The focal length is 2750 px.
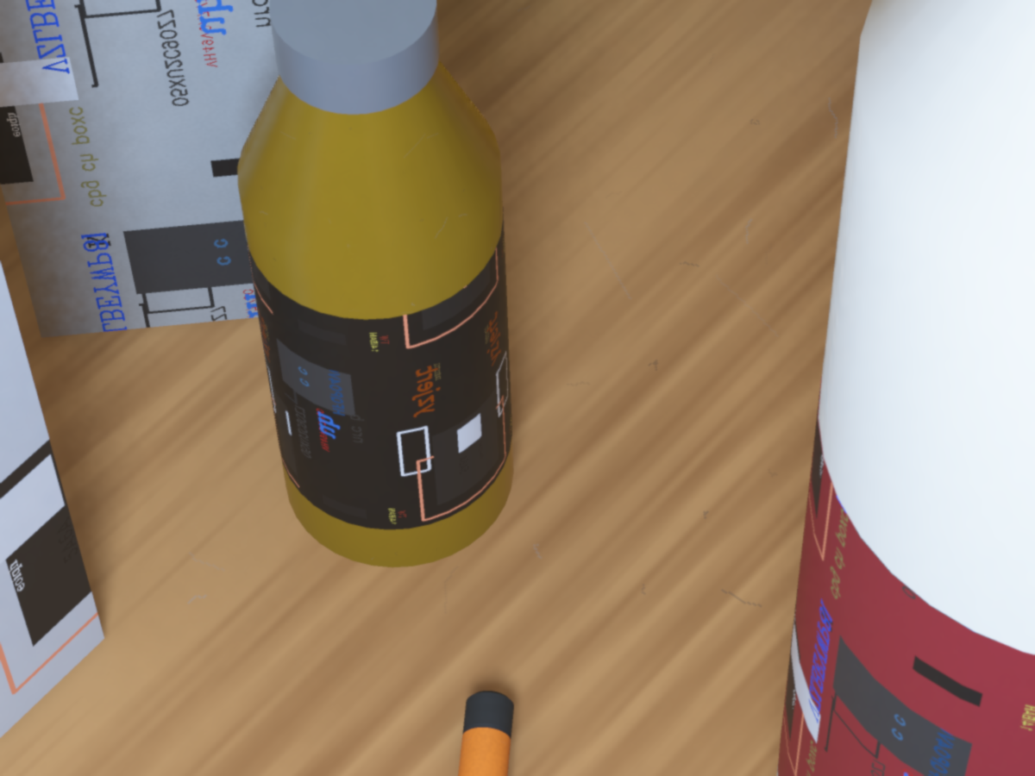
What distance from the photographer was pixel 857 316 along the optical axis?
0.385 metres

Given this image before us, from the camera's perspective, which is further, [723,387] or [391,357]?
[723,387]

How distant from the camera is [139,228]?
608 mm

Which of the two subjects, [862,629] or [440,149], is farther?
[440,149]

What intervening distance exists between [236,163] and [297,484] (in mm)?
70

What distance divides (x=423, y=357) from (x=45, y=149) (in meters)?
0.104

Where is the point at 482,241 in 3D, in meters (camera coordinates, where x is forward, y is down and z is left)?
(0.526, -0.028, 0.007)

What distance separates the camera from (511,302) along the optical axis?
640 mm

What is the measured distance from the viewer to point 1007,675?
40.9cm

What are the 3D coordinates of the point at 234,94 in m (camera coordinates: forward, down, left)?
(0.576, -0.061, 0.059)

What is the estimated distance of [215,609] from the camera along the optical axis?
0.592m

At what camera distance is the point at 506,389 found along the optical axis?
57.8cm

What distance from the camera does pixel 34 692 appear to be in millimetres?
575

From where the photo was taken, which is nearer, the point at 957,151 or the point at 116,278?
the point at 957,151

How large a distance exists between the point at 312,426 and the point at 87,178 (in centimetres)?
7.9

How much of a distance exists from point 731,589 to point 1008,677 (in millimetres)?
185

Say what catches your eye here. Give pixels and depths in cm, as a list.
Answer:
- bottle [379,283]: 51.7 cm

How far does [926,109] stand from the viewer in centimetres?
35.0
